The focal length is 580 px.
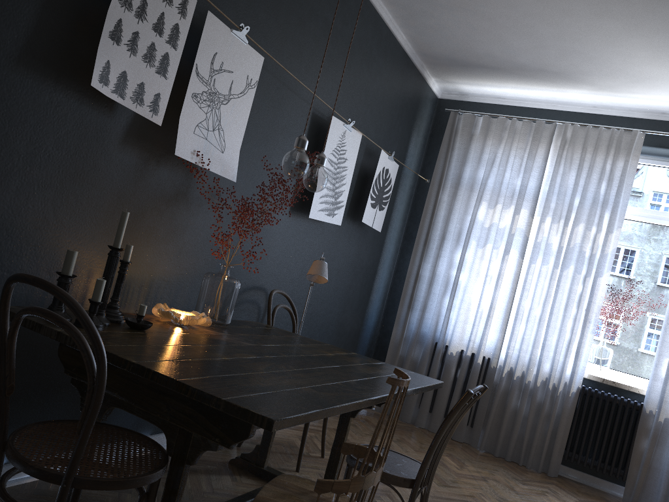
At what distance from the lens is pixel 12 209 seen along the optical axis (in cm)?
203

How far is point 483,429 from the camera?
15.6ft

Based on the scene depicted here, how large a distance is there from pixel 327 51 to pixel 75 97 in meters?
1.85

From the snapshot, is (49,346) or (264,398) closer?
(264,398)

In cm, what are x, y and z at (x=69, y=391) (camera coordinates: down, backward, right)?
(55, -242, -111)

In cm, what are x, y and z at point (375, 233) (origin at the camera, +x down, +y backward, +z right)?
(-22, -489, 35)

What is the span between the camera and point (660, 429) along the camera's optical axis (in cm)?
420

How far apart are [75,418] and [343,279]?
2415mm

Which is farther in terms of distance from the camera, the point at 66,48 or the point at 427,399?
the point at 427,399

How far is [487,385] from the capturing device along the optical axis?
15.6 ft

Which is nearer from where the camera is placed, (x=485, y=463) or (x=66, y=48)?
(x=66, y=48)

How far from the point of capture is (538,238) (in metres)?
4.72

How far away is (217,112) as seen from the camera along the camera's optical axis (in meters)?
2.70

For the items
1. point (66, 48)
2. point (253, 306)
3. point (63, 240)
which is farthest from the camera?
point (253, 306)

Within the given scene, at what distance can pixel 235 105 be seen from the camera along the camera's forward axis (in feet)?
9.19

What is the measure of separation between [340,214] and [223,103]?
1.48 metres

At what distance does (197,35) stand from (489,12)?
6.86ft

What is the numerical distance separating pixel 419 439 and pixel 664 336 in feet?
6.51

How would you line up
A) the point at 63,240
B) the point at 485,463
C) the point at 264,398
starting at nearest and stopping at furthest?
1. the point at 264,398
2. the point at 63,240
3. the point at 485,463

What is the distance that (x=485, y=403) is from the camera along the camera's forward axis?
4.75 metres

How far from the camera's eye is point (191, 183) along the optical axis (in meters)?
2.79

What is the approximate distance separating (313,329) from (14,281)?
2.94 meters

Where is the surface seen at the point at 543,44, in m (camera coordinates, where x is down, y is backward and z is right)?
(-1.50, -4.01, 1.44)
